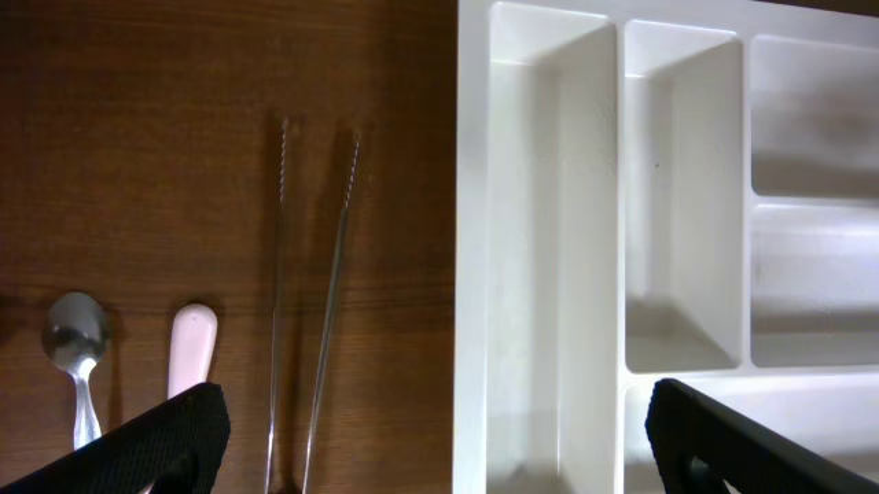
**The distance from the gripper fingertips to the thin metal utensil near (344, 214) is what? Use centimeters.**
18.3 cm

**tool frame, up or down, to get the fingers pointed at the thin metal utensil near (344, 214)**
down

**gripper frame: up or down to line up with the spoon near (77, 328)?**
down

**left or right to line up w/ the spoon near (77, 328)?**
left

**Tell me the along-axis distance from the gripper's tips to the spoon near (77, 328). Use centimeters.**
11.8 cm

